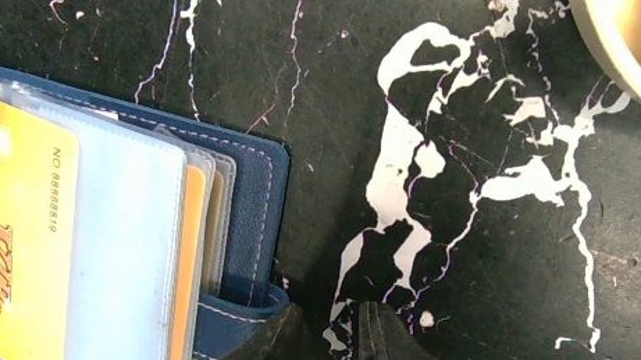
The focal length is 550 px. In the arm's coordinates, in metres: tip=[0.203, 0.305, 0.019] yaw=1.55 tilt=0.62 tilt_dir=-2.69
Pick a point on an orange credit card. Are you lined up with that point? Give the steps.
Orange credit card: pixel (4, 163)
Where the gripper would land if lowered straight down: (336, 304)
Offset right in the image ≈ -0.092 m
Offset up in the image ≈ 0.037 m
Image right, in the arm's axes = (cos(yaw), sin(yaw)) = (cos(1.55), sin(1.55)) = (0.021, 1.000)
Image up, in the arm's axes = (-sin(yaw), cos(yaw)) = (-1.000, 0.021)
Move = offset right * image right + offset up * image up = -0.092 * (0.021, 1.000) + 0.037 * (-1.000, 0.021) = (-0.039, -0.091) m
Goal = tip + move = (0.203, 0.305) + (-0.039, -0.091) = (0.164, 0.214) m
Length of the move = sqrt((-0.039)^2 + (-0.091)^2) = 0.099 m
Lined up (within 0.02 m)? 0.099 >= 0.02, so no
